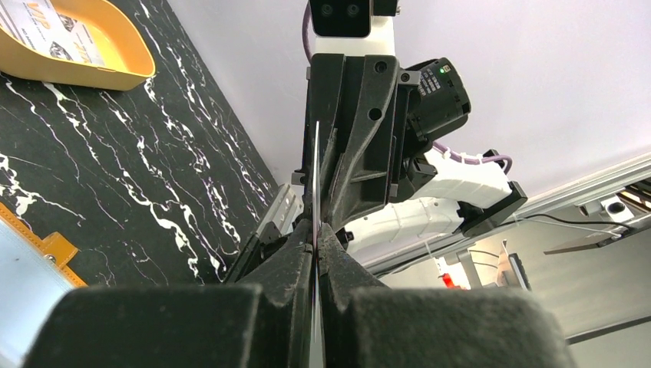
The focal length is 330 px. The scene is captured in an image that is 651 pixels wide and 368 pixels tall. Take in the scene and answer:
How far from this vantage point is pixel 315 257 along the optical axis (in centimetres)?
10.3

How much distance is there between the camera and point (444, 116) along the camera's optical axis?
29.5cm

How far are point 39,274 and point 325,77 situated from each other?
0.24m

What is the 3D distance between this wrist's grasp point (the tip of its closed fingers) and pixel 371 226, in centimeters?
36.3

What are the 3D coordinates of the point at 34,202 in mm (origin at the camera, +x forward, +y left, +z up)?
(262, 228, -12)

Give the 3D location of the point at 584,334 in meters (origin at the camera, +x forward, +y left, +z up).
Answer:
(2.575, -2.083, -1.159)

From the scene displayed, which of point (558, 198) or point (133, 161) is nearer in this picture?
point (133, 161)

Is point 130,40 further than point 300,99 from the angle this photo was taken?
No

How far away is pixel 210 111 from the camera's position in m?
0.61

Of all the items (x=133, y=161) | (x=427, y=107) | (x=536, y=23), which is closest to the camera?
(x=427, y=107)

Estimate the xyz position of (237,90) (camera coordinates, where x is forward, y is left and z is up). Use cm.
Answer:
(73.3, 18.1, 21.4)

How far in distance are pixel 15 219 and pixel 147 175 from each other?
0.526 ft

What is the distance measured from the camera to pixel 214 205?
0.50 m

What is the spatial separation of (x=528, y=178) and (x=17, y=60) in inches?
34.57

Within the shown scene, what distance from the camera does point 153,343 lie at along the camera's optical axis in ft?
0.10

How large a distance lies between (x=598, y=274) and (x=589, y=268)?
0.07 metres

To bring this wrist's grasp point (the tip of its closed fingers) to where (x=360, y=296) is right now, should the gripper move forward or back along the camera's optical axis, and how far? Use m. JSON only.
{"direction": "back", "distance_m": 0.116}

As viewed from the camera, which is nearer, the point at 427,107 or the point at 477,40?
the point at 427,107

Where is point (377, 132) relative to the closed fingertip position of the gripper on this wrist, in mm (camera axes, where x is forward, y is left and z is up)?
(71, -41, 54)

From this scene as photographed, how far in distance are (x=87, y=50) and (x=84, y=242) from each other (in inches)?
9.24

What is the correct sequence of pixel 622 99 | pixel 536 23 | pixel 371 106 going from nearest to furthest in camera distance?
pixel 371 106
pixel 536 23
pixel 622 99

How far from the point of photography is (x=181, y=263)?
1.250 ft

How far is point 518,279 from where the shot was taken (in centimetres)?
70.0

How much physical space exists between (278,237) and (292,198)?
19.5cm

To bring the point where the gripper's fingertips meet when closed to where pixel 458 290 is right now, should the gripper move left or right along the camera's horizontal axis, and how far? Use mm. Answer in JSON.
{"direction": "right", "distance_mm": 16}

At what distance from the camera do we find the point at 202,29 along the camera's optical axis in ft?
2.28

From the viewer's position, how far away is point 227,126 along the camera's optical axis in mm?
657
